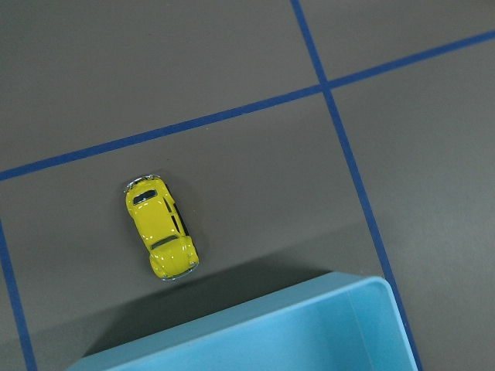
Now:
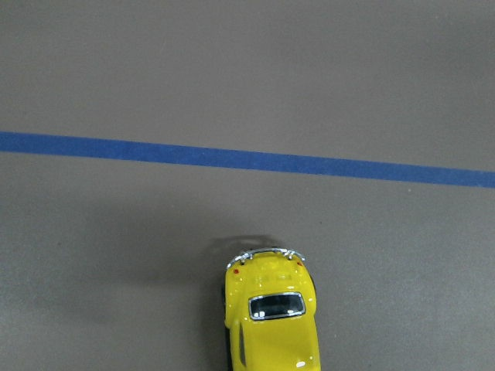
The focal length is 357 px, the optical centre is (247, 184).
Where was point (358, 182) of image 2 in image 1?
[179, 134]
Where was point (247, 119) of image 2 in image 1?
[115, 124]
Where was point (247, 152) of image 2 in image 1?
[120, 139]
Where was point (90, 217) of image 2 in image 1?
[58, 193]
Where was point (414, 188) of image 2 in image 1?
[209, 127]
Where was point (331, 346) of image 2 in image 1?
[194, 215]
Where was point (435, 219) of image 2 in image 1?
[225, 137]
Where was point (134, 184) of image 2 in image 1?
[73, 172]
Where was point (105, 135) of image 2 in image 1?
[52, 155]
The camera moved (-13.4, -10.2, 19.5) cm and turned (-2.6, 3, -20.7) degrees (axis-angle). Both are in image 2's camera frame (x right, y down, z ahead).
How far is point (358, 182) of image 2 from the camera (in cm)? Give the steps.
Match in image 1: (179, 134)
Lens distortion: small
With the camera's turn undone = (179, 134) rotated by (2.6, -3, 20.7) degrees = (185, 92)
Disparity in x = 185 - 358 = -173 px
Pixels from centre = 185 - 247 = -62 px
Depth = (focal length × move right - pixels from centre × move ahead) / disparity = (357 × (-13.4) - (-62) × 19.5) / (-173) = (-4783.8 - (-1209)) / (-173) = -3574.8 / (-173) = 20.7 cm
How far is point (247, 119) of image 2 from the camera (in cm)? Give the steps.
Match in image 1: (115, 124)
Lens distortion: small
With the camera's turn undone = (115, 124) rotated by (2.6, -3, 20.7) degrees = (126, 59)
Disparity in x = 126 - 247 = -121 px
Pixels from centre = 126 - 247 = -121 px
Depth = (focal length × move right - pixels from centre × move ahead) / disparity = (357 × (-13.4) - (-121) × 19.5) / (-121) = (-4783.8 - (-2359.5)) / (-121) = -2424.3 / (-121) = 20.0 cm
